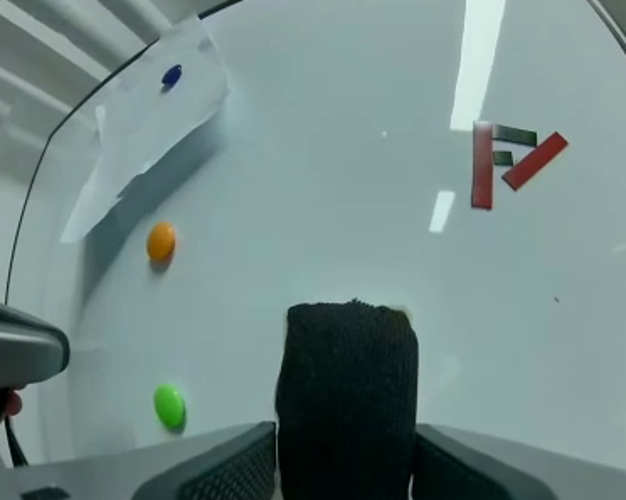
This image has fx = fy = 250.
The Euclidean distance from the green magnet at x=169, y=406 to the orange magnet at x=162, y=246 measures 111 millimetres.
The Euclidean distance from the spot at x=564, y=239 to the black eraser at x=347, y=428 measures 131 millimetres.
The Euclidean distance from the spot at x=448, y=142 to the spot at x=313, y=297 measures 113 millimetres.
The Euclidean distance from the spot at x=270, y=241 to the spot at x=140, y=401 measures 166 millimetres.
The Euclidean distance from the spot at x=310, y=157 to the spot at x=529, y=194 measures 125 millimetres.
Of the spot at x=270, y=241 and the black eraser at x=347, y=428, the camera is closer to the black eraser at x=347, y=428.
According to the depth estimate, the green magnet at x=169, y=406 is 138 millimetres from the camera.
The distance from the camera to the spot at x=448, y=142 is 128 millimetres.
